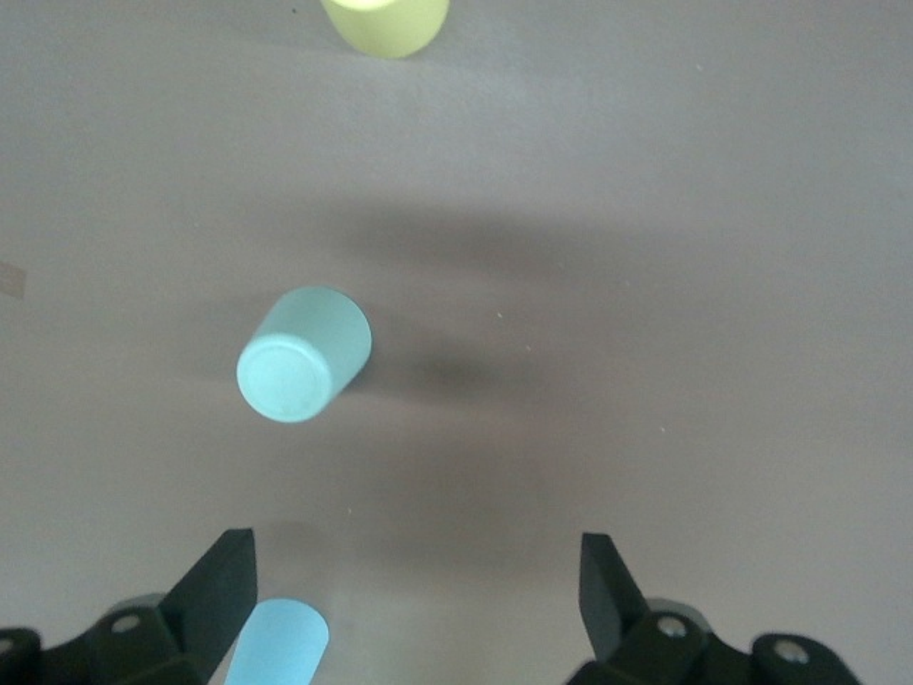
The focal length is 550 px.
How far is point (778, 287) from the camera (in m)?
0.381
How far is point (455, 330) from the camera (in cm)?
39.5
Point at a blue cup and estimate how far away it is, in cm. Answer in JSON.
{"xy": [308, 348], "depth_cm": 31.4}
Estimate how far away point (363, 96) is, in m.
0.344
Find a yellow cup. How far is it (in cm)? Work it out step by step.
Pixel: (391, 29)
Edges: (337, 29), (438, 29)
Apparent size = 438 − 337 = 101 px
Real size ≈ 5.8 cm
Distance = focal length × real size ÷ apparent size = 550 × 5.8 ÷ 101 = 31.6 cm
